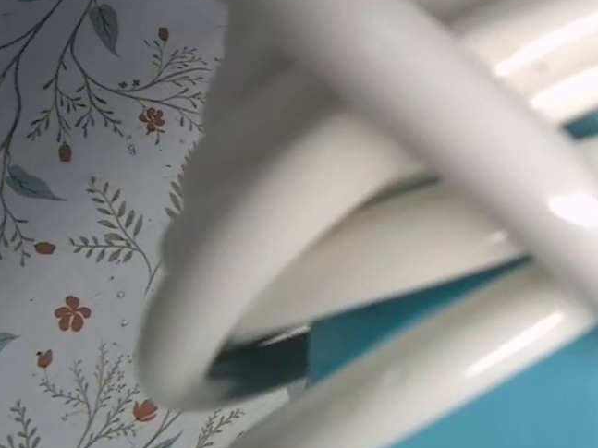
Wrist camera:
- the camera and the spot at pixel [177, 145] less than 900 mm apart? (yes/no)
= yes
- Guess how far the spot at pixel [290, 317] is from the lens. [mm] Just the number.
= 64
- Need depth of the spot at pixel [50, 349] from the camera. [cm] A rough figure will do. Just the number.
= 35
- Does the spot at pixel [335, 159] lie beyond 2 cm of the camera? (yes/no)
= yes
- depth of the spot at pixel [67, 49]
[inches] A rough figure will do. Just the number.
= 16
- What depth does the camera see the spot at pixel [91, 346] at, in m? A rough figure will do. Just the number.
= 0.35
